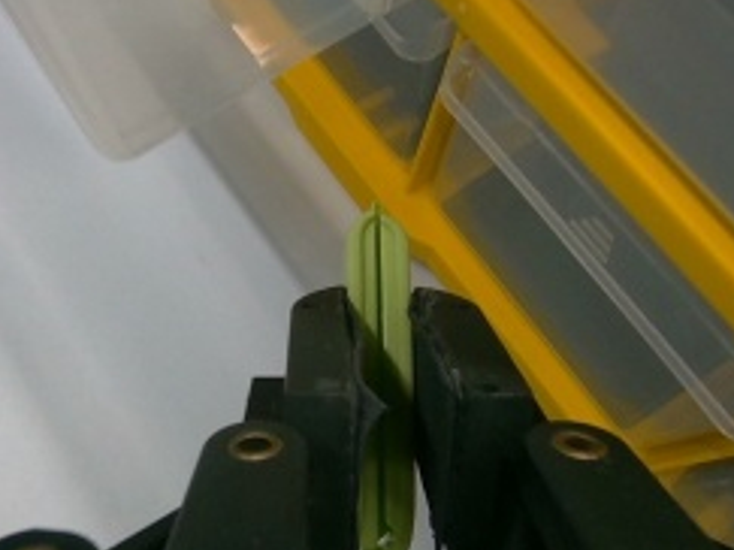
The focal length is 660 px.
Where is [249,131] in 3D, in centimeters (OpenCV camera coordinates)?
(-5.0, -6.0, 27.6)

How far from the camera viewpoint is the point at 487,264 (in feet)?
0.766

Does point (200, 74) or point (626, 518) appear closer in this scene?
point (626, 518)

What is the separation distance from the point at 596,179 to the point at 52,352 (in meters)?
0.190

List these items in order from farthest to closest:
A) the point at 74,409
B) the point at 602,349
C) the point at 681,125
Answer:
1. the point at 74,409
2. the point at 602,349
3. the point at 681,125

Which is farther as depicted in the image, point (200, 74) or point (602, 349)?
point (602, 349)

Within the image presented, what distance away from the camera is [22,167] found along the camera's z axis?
0.259 metres

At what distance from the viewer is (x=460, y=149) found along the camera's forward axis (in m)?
0.211

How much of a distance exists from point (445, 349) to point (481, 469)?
1.6 centimetres

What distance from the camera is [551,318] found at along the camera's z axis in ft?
0.715

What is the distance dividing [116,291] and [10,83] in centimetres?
10.9

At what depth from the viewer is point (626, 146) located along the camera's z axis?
0.145 meters

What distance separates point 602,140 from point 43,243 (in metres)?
0.203

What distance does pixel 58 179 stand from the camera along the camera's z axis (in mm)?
258

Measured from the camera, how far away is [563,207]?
16.2 centimetres

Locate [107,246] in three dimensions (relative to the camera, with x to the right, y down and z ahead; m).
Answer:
(-0.101, -0.011, 0.250)

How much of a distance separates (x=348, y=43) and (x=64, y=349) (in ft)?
0.494

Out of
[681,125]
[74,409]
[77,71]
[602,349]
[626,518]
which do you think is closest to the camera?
[626,518]

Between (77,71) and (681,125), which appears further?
(681,125)

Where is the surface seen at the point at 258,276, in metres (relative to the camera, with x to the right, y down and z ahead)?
(-0.042, 0.001, 0.252)

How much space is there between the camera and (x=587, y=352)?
0.209 metres

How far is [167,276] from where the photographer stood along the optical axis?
9.75 inches

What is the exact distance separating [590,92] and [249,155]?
15.7 centimetres
